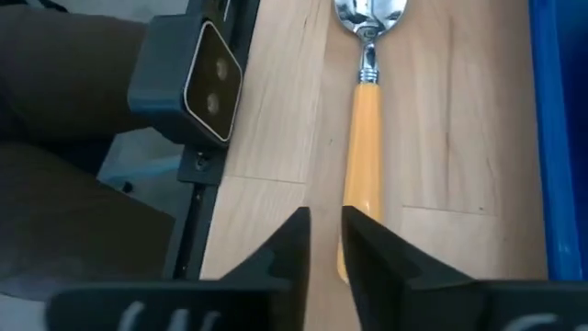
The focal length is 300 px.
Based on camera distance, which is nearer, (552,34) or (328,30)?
(552,34)

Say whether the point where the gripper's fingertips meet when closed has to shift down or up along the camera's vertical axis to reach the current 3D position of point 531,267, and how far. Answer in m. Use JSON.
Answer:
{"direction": "down", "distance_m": 0.024}

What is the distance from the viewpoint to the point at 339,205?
142mm

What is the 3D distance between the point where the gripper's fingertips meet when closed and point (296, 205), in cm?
3.7

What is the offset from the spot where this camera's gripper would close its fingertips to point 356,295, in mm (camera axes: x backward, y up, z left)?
(25, -18, -7)

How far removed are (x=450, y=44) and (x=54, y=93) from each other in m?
0.494

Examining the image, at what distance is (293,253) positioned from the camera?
69 millimetres

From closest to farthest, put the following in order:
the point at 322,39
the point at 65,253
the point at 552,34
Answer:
the point at 552,34 → the point at 322,39 → the point at 65,253

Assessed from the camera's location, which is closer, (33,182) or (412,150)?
(412,150)

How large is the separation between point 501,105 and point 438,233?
0.242ft

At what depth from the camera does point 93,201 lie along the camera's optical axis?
1.307 feet

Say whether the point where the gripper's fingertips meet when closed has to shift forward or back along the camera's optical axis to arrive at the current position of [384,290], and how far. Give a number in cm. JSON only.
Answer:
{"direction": "back", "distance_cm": 4.5}

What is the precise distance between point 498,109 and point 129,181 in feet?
3.595

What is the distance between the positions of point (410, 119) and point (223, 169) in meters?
0.100

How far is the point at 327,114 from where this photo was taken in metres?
0.158

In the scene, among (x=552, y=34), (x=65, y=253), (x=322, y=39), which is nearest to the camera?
(x=552, y=34)

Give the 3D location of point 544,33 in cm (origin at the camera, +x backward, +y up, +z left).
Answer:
(-13.3, 6.1, -11.3)

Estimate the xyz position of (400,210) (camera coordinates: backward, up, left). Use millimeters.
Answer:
(-137, -20, -49)

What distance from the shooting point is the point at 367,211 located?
0.133 m

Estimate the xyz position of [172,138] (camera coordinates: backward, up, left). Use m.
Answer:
(-0.140, 0.014, 0.058)

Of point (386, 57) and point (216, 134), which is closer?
point (216, 134)

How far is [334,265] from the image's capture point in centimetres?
13.4

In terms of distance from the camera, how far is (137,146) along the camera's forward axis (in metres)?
1.031

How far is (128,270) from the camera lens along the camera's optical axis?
356 mm

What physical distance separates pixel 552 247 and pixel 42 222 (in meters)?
0.473

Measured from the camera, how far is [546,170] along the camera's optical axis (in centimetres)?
11.7

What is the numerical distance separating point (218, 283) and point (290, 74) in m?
0.149
